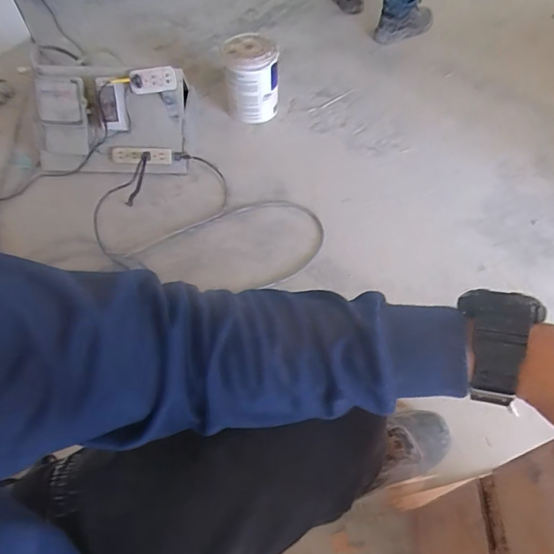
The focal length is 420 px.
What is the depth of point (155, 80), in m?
1.14
